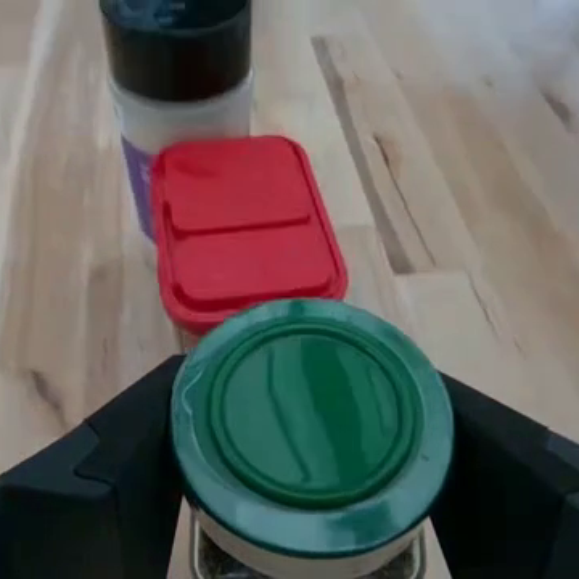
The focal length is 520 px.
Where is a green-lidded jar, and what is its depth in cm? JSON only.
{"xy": [311, 415], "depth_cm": 8.0}
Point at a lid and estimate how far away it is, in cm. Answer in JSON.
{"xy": [246, 246], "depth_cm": 13.6}
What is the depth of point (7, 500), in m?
0.037
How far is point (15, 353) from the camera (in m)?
0.207
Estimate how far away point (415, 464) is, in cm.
7.5
